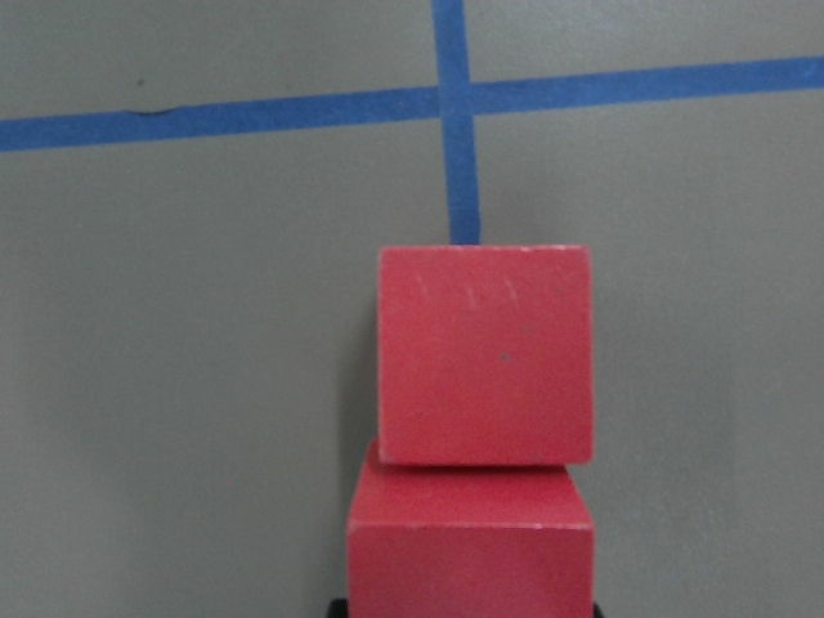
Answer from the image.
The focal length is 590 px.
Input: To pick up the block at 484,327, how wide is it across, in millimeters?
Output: roughly 48 mm
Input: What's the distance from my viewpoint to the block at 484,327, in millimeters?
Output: roughly 135 mm
